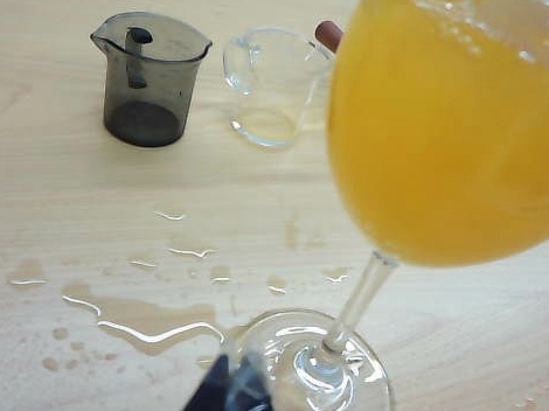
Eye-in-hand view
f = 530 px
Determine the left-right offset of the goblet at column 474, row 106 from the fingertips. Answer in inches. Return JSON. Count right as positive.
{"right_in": 1.8}
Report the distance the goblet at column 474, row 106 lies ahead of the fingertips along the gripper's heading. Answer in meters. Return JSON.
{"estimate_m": 0.033}
